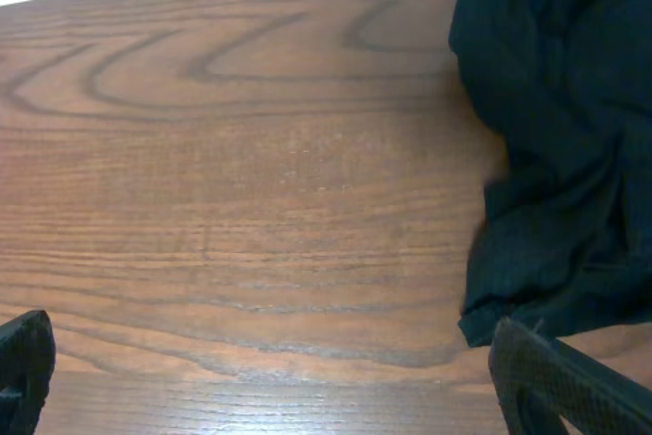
Which way in the onboard image, up or down, gets the tool pointing at the black garment at pixel (581,37)?
Up.
What direction, left or right, puts the gripper in line with the black garment at pixel (581,37)?
Right.
Along the approach direction, how far is the black garment at pixel (581,37) past the fingertips?
About 0.216 m.
